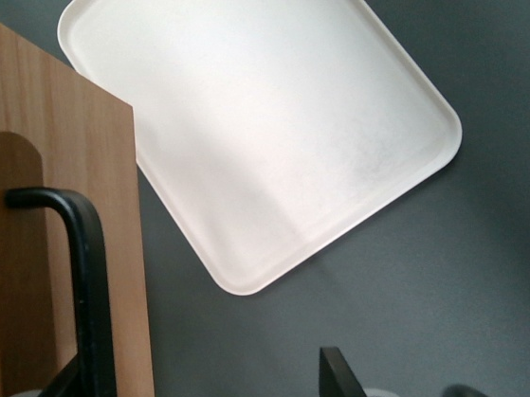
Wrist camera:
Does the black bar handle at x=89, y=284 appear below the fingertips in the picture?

No.

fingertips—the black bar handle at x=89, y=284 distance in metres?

Roughly 0.061 m.

